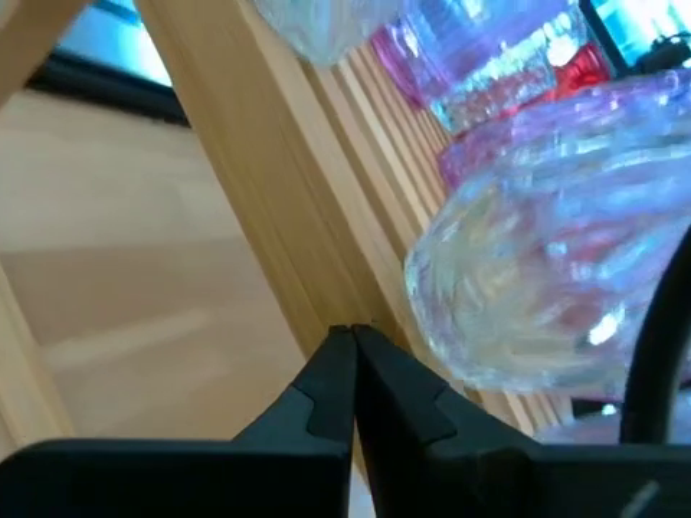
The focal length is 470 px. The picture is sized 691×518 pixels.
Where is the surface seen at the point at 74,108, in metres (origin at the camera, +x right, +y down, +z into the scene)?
(-0.169, -0.094, 0.276)

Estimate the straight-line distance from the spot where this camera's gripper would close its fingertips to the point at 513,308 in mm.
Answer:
40

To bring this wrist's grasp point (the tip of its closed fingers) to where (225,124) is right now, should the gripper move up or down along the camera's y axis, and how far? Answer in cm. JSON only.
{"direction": "up", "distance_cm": 5.2}

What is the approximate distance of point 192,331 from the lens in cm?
27.9

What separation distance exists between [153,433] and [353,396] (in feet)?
0.641

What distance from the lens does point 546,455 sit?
37 mm

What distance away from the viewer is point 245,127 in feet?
0.355

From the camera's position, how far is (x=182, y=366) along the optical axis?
0.261 metres

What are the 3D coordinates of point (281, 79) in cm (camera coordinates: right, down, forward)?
(-1.5, -4.1, 10.6)

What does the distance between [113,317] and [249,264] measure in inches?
5.38

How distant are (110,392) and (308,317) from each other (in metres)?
0.159

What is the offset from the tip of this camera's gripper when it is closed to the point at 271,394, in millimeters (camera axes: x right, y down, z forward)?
(-52, 73, 207)

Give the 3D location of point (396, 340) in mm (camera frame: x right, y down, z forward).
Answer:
(11, 18, 105)

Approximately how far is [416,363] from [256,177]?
0.056m

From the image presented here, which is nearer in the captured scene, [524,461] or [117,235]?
[524,461]

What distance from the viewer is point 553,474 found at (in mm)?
36

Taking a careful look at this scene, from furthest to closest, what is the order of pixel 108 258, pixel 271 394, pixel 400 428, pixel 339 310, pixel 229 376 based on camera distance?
pixel 271 394 → pixel 229 376 → pixel 108 258 → pixel 339 310 → pixel 400 428

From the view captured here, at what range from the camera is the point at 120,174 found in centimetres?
28.5

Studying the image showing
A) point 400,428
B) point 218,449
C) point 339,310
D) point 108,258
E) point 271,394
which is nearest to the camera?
point 218,449

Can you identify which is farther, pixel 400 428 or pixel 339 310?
pixel 339 310

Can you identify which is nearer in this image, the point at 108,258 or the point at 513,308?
the point at 513,308

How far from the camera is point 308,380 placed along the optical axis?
0.075m

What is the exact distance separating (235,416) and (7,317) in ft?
0.457

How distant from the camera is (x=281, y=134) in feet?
0.345

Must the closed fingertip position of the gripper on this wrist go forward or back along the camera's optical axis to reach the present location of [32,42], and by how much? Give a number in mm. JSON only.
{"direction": "forward", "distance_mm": 31}

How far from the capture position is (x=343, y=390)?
7.2 centimetres
